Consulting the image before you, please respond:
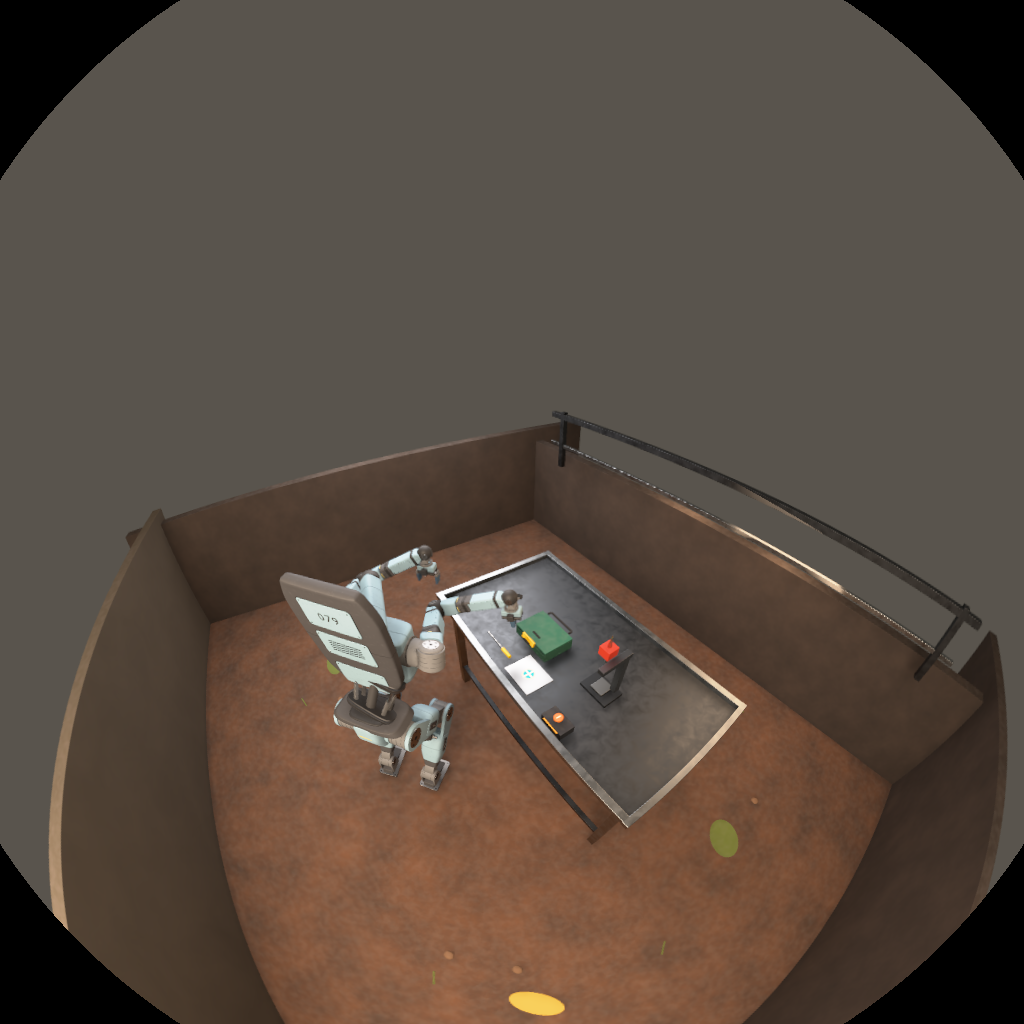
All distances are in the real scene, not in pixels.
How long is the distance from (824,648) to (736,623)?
78.5 centimetres

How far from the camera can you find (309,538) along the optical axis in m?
3.162

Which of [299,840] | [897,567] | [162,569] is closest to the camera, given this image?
[897,567]

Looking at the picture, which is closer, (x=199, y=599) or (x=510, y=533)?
(x=199, y=599)

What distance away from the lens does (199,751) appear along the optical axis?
155.1 centimetres

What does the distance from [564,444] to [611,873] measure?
344.7 cm

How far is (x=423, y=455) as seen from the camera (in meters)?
3.506

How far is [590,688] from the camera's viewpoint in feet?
5.214

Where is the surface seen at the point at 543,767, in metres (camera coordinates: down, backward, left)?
(1.489, -1.782, -0.184)

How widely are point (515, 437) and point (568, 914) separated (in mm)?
4174

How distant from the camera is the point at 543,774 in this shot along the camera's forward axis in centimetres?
175.7

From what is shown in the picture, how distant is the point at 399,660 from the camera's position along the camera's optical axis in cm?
127.3

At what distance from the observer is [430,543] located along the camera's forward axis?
3.984m

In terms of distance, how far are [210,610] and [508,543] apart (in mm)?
3418

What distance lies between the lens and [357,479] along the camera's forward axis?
3221mm

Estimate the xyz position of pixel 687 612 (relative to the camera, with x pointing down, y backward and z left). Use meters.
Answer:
(0.884, -2.903, -1.543)

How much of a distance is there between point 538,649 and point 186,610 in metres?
3.132

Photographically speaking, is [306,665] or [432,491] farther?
[432,491]

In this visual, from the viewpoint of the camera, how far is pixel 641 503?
10.151 ft

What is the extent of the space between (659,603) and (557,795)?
1990mm

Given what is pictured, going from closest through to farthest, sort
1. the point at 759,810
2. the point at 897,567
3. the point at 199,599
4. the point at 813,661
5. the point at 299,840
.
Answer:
the point at 897,567, the point at 299,840, the point at 759,810, the point at 813,661, the point at 199,599

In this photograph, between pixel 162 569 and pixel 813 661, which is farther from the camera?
pixel 162 569

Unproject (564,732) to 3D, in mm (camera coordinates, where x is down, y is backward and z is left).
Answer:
(935, -1358, -223)
